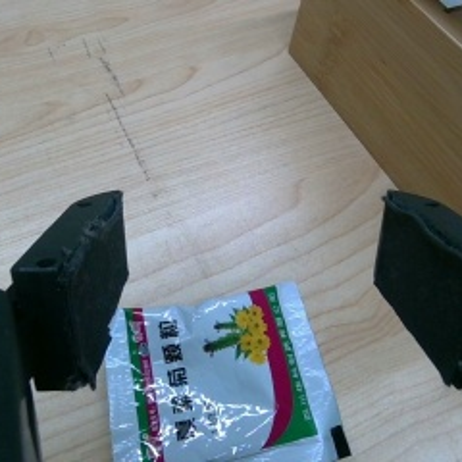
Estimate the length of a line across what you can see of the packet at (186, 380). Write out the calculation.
Actual size ≈ 8.0 cm
Edge pixels: (109, 386), (324, 370)
Size in the image = √((324 − 109)² + (386 − 370)²) = 216 px
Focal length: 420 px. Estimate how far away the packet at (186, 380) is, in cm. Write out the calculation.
Distance = focal length × actual size ÷ size in the image = 420 × 8.0 ÷ 216 = 15.6 cm
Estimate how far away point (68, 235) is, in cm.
8.5
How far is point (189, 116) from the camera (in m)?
0.23
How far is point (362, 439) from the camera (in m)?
0.15
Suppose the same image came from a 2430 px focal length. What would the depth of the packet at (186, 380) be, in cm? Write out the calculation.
Distance = focal length × actual size ÷ size in the image = 2430 × 8.0 ÷ 216 = 90.0 cm
